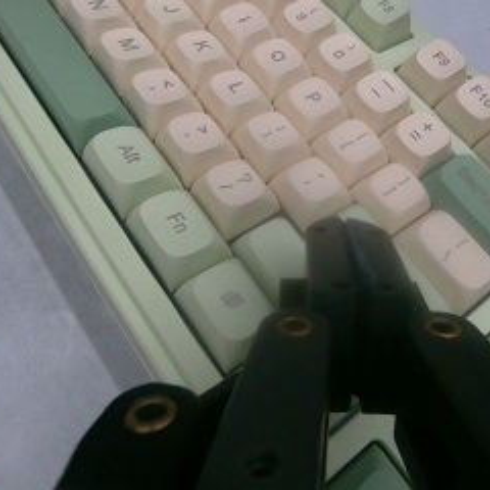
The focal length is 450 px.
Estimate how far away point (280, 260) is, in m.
0.102
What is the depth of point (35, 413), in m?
0.106
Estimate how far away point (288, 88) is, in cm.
13.7
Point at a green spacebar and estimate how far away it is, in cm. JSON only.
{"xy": [72, 90], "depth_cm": 11.9}
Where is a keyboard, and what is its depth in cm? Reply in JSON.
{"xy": [215, 121], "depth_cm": 12.9}
